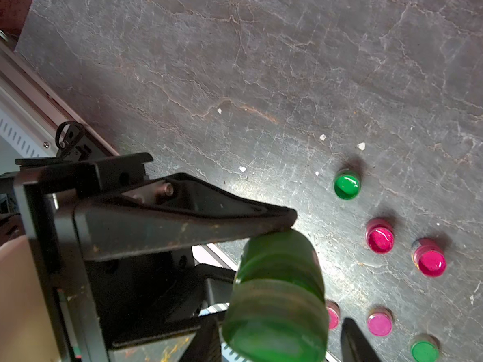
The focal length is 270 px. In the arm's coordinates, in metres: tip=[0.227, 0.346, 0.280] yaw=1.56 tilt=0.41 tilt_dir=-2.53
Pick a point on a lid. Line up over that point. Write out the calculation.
Lid: pixel (276, 322)
Spot straight below the gripper: (283, 337)
Gap right in the image ~ 0.000 m
Gap up in the image ~ 0.013 m
Image right, in the arm's axes = (cos(yaw), sin(yaw)) = (cos(1.56), sin(1.56)) = (0.011, 1.000)
Image up, in the arm's axes = (-sin(yaw), cos(yaw)) = (-1.000, 0.011)
Move = gap right * image right + gap up * image up = 0.000 * (0.011, 1.000) + 0.013 * (-1.000, 0.011) = (-0.013, 0.000) m
New position = tip + move = (0.227, 0.346) + (-0.013, 0.000) = (0.214, 0.346) m
Distance to move = sqrt((-0.013)**2 + 0.000**2) = 0.013 m
Lined up before moving (within 0.02 m)? 0.013 < 0.02, so yes
